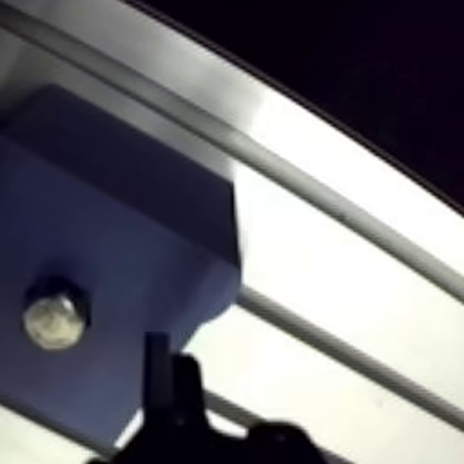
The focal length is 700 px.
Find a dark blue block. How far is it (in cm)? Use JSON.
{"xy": [95, 211], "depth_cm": 18.4}
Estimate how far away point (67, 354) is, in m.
0.204
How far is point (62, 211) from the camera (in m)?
0.184
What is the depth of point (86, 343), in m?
0.202
